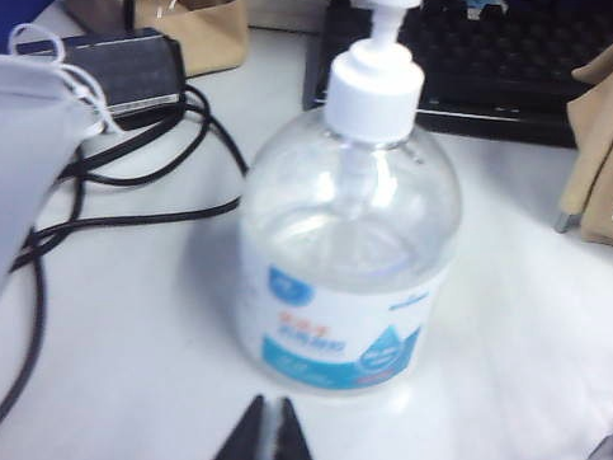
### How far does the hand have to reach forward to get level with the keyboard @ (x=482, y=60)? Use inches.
Approx. 13.8in

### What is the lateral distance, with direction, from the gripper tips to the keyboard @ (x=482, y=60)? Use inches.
Right by 4.7in

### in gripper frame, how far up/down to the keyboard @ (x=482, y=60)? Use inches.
Down by 2.1in

